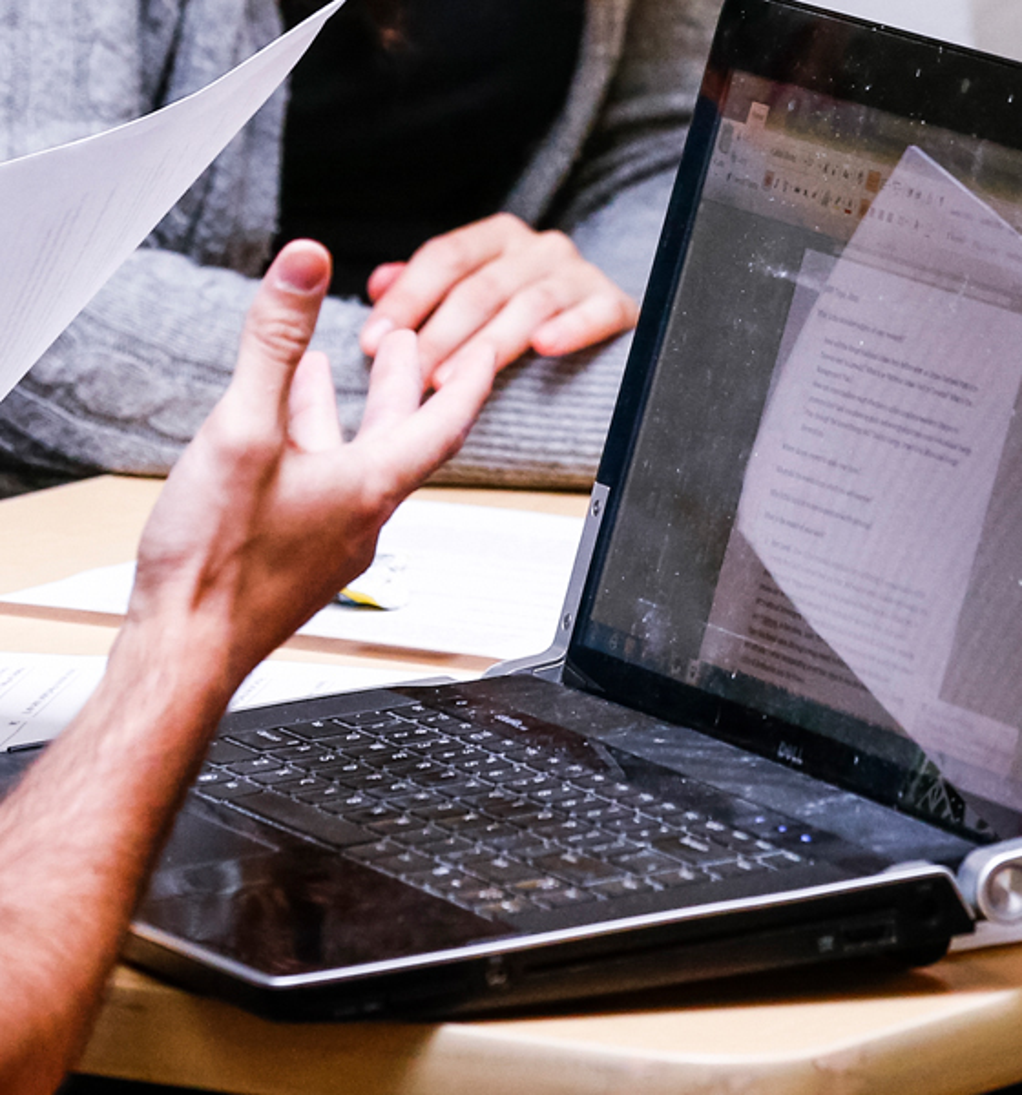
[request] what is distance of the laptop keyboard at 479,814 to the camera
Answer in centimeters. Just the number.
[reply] 84.8
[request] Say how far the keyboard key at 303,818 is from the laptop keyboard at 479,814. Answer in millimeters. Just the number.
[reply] 68
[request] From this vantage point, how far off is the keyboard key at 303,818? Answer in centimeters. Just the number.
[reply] 84.6
